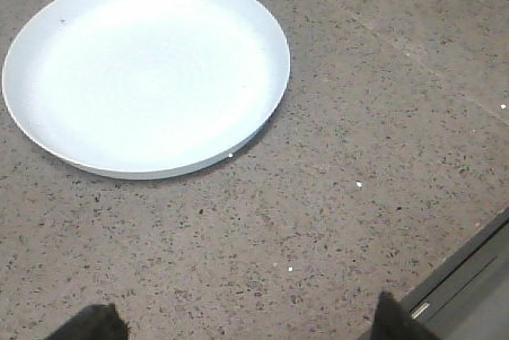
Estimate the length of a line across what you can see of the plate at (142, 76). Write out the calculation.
Physical size ≈ 18.3 cm
Opposite edges: (2, 76), (288, 76)
Size in the image = 288 − 2 = 286 px
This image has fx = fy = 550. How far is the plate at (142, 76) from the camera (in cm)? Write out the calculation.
Distance from the camera = focal length × physical size ÷ size in the image = 550 × 18.3 ÷ 286 = 35.2 cm
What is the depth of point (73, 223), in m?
0.318
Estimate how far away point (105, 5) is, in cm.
40.8
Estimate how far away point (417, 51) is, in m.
0.396
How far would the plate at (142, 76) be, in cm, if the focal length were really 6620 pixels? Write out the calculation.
Distance from the camera = focal length × physical size ÷ size in the image = 6620 × 18.3 ÷ 286 = 423.6 cm
